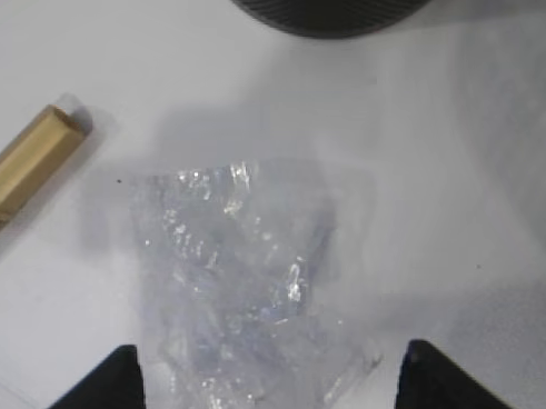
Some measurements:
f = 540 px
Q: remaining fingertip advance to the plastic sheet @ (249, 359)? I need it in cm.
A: 3.1 centimetres.
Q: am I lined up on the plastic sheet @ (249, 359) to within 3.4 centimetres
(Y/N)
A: Y.
